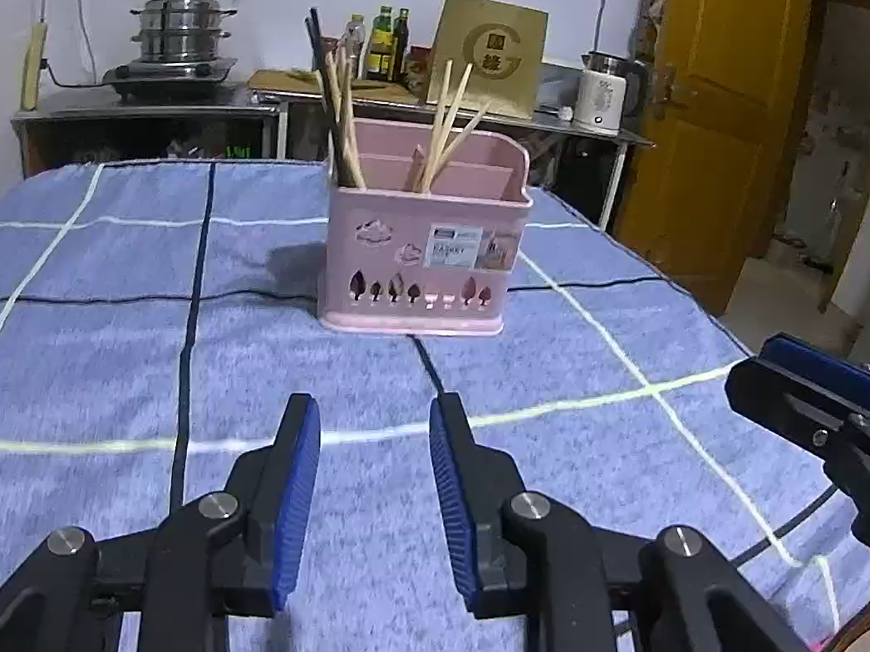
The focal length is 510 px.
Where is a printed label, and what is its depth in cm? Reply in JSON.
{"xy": [451, 247], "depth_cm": 36.0}
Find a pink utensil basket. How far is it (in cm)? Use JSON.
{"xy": [410, 262], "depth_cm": 36.3}
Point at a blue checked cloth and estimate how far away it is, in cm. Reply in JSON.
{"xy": [128, 311], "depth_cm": 35.6}
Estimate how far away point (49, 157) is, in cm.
122.6
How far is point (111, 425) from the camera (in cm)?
25.8
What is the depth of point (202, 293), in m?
0.392
